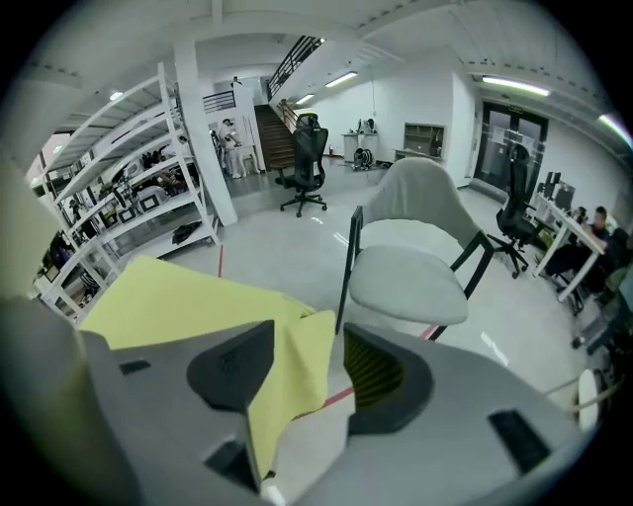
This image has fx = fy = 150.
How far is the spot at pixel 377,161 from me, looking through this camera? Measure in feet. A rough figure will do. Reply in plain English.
Measured from the camera, the spot at pixel 377,161 is 10 feet away.
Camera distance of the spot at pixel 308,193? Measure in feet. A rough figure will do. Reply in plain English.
The spot at pixel 308,193 is at a depth of 7 feet.
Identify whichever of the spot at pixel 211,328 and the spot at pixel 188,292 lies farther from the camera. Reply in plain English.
Comparing the spot at pixel 211,328 with the spot at pixel 188,292, the object at greater depth is the spot at pixel 188,292.
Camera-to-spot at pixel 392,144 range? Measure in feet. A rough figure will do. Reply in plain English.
As far as I can tell, the spot at pixel 392,144 is 8 feet from the camera.
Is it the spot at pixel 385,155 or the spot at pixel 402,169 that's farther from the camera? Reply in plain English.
Between the spot at pixel 385,155 and the spot at pixel 402,169, the one lying at greater depth is the spot at pixel 385,155.
